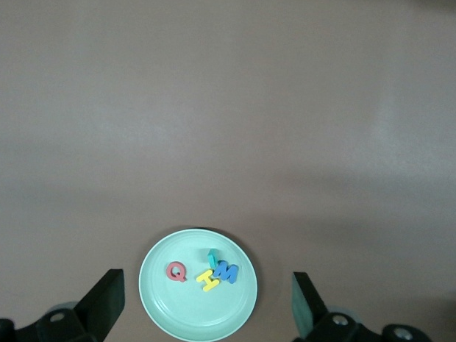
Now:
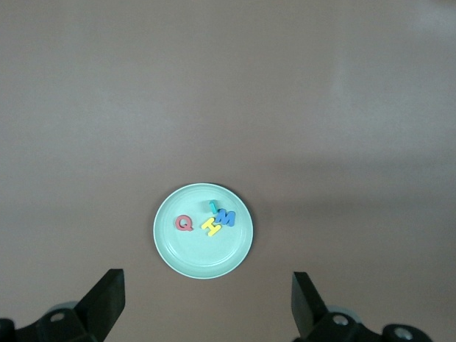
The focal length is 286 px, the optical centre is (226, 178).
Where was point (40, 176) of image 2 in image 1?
[21, 197]
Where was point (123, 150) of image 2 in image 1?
[117, 178]
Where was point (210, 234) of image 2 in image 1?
[206, 289]
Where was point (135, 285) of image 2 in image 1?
[113, 335]
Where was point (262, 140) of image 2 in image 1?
[281, 185]
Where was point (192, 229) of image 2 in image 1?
[185, 279]
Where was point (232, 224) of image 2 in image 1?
[233, 281]
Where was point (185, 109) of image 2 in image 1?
[193, 139]
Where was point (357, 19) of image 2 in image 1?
[414, 51]
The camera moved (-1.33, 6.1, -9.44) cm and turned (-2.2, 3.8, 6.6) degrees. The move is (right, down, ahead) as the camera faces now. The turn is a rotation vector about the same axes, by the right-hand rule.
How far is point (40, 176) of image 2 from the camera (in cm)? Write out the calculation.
Match in image 1: (21, 197)
Lens distortion: small
Corrected for the turn = (21, 197) rotated by (2.2, -3.8, -6.6) degrees = (-5, 212)
Disparity in x = -5 − 40 = -45 px
Pixels from centre = -5 − 226 = -231 px
Depth = (focal length × move right − pixels from centre × move ahead) ÷ disparity = (286 × (-1.33) − (-231) × (-9.44)) ÷ (-45) = (-380.38 − 2180.64) ÷ (-45) = -2561.02 ÷ (-45) = 56.9 cm
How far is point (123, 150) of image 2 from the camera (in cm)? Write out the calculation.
Match in image 1: (117, 178)
Lens distortion: small
Corrected for the turn = (117, 178) rotated by (2.2, -3.8, -6.6) degrees = (95, 181)
Disparity in y = 181 − 150 = 31 px
Pixels from centre = 181 − 178 = 3 px
Depth = (focal length × move down − pixels from centre × move ahead) ÷ disparity = (286 × 6.1 − 3 × (-9.44)) ÷ 31 = (1744.6 − (-28.32)) ÷ 31 = 1772.92 ÷ 31 = 57.2 cm
